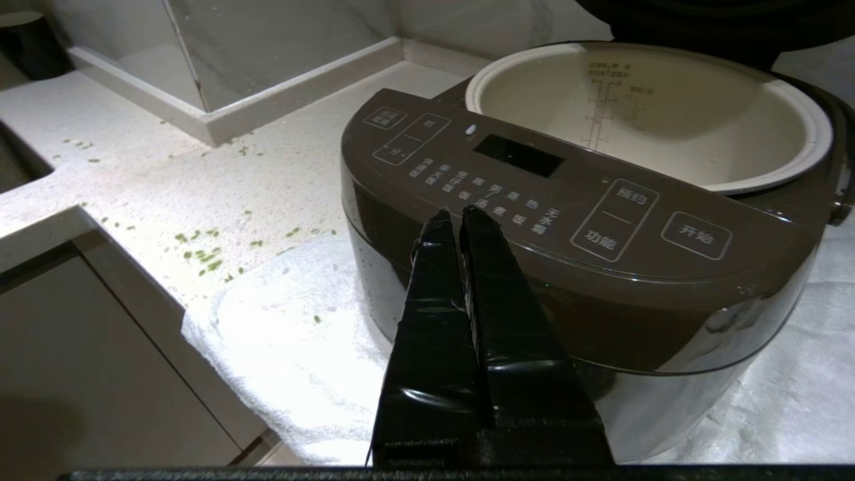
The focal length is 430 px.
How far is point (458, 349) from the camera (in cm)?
8.6
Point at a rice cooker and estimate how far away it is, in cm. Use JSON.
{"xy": [574, 267], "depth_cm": 15.9}
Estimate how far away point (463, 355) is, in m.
0.09
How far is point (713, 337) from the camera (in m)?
0.16
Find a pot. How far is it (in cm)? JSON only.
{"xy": [668, 113], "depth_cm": 39.1}
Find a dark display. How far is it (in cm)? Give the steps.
Location: (517, 155)
Opposite edges: (481, 141), (556, 169)
Span in pixels = √((556 − 481)² + (169 − 141)²) = 80 px
Actual span ≈ 4.0 cm
Depth = focal length × actual span / span in pixels = 430 × 4.0 / 80 = 21.5 cm
